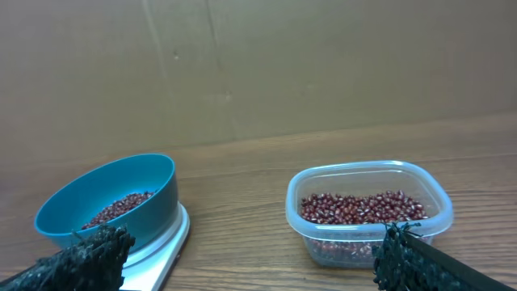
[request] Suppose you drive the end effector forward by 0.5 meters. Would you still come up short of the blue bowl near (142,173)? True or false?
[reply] False.
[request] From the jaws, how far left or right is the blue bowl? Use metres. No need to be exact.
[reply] 0.18 meters left.
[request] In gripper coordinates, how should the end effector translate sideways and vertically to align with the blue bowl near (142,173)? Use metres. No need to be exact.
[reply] 0.18 meters left, 0.14 meters down.
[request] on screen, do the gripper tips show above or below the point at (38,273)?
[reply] Above.
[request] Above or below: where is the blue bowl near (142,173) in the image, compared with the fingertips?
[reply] Above.
